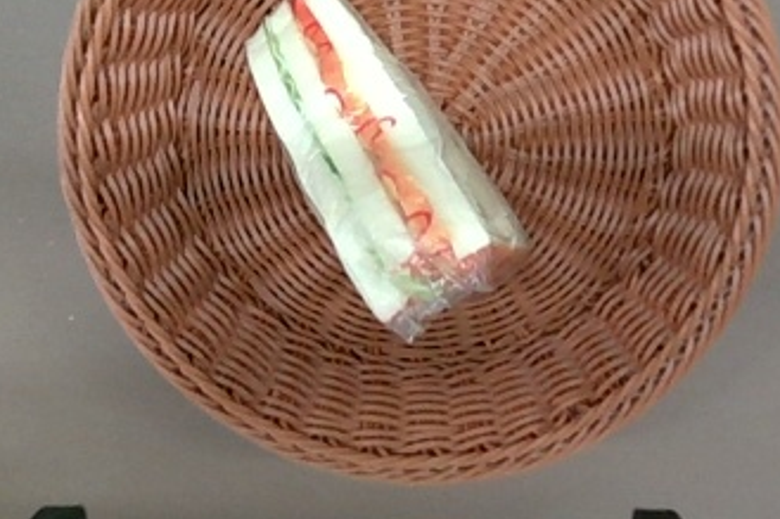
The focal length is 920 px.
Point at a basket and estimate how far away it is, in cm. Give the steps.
Position in the image: (619, 74)
Endpoints: (75, 233), (767, 14)
Size in the image = sqrt((767 - 75)^2 + (233 - 14)^2) = 726 px
Real size ≈ 29.0 cm
Distance from the camera = focal length * real size / size in the image = 920 * 29.0 / 726 = 36.7 cm
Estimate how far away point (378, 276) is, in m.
0.310
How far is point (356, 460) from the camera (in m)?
0.406
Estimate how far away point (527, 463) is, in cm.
40.7
